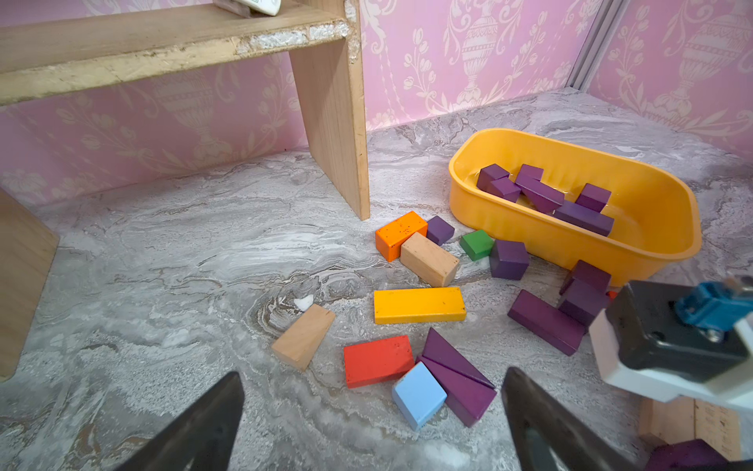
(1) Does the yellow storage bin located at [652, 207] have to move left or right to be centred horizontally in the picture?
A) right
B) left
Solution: B
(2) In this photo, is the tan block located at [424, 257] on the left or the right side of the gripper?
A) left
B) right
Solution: B
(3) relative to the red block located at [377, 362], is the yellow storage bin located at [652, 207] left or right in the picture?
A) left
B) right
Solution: B
